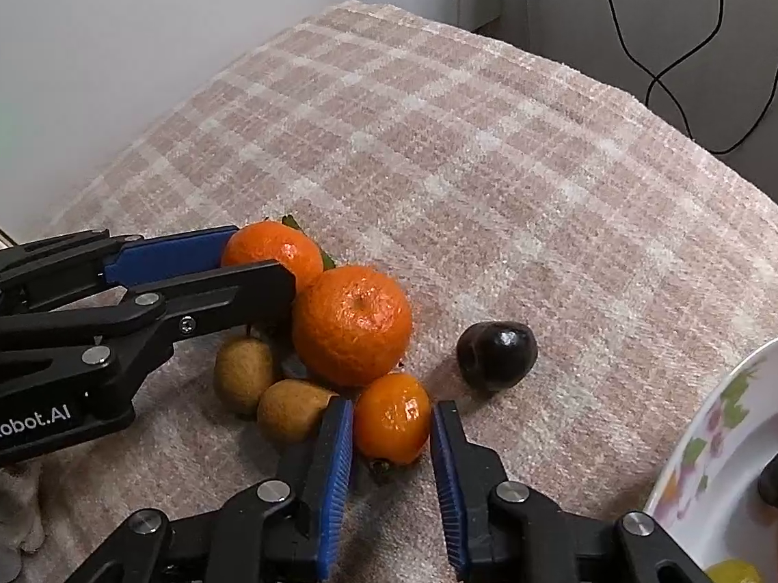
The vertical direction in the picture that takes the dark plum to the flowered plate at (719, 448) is down.
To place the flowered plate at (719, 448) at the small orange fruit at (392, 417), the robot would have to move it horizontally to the left in the image.
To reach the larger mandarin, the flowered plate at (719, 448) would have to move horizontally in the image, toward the left.
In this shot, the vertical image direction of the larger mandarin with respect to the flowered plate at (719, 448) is up.
